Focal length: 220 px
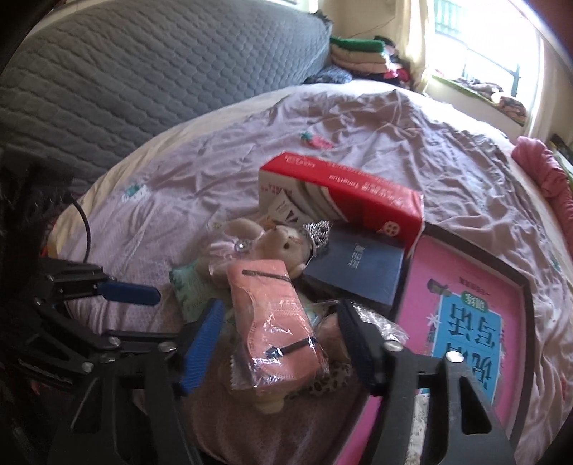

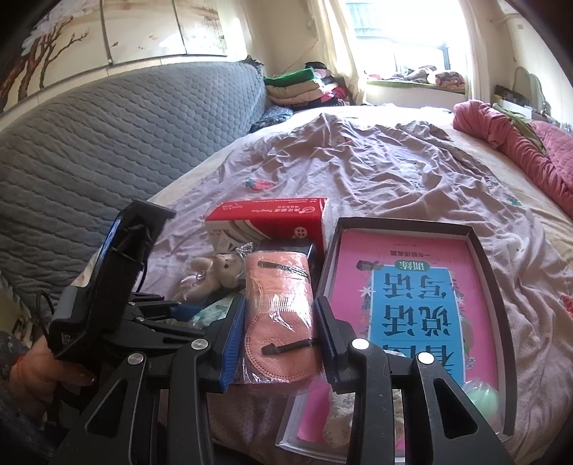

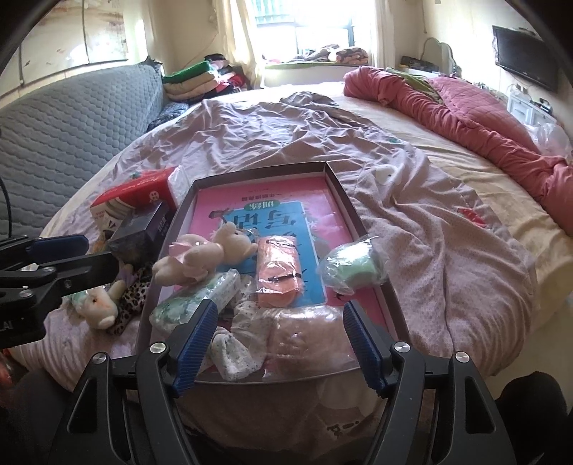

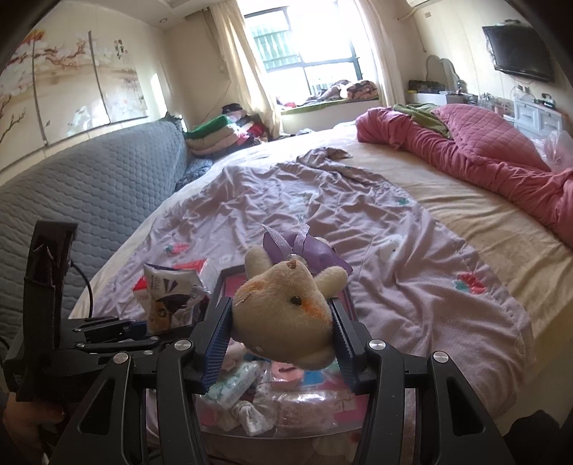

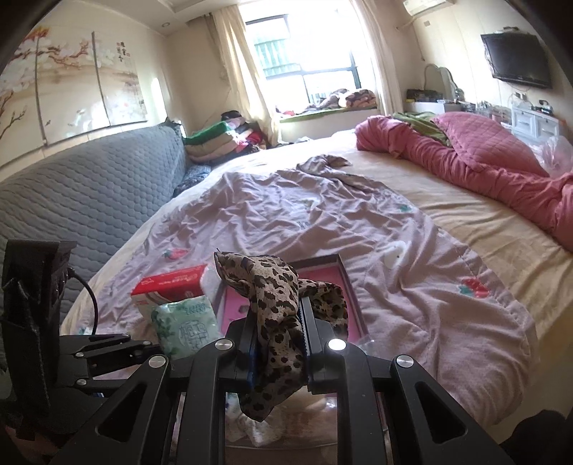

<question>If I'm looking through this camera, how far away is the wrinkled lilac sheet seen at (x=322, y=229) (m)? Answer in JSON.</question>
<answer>{"estimate_m": 0.485}</answer>
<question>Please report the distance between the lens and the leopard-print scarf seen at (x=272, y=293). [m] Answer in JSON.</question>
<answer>{"estimate_m": 0.094}</answer>
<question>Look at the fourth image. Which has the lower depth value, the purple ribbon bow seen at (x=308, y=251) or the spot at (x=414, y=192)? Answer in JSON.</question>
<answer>{"estimate": "purple ribbon bow seen at (x=308, y=251)"}</answer>
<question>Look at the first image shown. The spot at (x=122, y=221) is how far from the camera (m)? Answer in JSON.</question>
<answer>{"estimate_m": 0.282}</answer>
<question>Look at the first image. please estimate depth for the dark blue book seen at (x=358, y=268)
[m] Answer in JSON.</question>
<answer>{"estimate_m": 0.166}</answer>
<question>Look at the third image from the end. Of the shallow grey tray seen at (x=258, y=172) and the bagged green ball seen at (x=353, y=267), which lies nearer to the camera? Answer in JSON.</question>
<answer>{"estimate": "bagged green ball"}</answer>
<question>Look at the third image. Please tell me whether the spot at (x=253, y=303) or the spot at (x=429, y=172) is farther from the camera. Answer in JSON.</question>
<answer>{"estimate": "spot at (x=429, y=172)"}</answer>
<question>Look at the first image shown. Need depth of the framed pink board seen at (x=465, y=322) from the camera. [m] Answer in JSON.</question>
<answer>{"estimate_m": 0.172}</answer>
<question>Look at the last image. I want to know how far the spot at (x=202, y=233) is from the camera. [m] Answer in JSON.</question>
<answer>{"estimate_m": 0.680}</answer>
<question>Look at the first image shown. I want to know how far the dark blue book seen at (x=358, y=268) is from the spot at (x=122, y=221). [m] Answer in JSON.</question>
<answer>{"estimate_m": 0.337}</answer>
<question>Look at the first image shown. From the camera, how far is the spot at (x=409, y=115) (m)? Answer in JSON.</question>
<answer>{"estimate_m": 0.506}</answer>
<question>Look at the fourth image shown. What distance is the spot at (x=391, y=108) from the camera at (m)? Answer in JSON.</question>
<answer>{"estimate_m": 0.928}</answer>
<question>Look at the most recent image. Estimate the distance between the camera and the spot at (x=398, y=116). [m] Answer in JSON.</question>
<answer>{"estimate_m": 0.908}</answer>
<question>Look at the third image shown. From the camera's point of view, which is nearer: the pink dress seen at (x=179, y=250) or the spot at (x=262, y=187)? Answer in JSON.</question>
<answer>{"estimate": "pink dress seen at (x=179, y=250)"}</answer>
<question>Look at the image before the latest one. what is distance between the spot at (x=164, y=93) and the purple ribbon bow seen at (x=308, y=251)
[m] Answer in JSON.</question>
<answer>{"estimate_m": 2.695}</answer>
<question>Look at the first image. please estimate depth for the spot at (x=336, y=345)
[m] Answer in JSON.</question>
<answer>{"estimate_m": 0.123}</answer>
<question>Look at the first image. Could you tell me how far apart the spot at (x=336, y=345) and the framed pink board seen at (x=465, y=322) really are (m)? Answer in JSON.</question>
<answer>{"estimate_m": 0.180}</answer>
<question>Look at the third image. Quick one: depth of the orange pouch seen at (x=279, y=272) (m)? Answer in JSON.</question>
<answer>{"estimate_m": 0.189}</answer>
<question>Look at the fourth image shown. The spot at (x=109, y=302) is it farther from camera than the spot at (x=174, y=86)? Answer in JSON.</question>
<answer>{"estimate": false}</answer>
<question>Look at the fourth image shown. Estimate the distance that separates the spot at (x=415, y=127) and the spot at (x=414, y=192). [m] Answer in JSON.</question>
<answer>{"estimate_m": 0.456}</answer>
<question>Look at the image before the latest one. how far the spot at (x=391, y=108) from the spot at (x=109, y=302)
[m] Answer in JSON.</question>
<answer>{"estimate_m": 1.481}</answer>
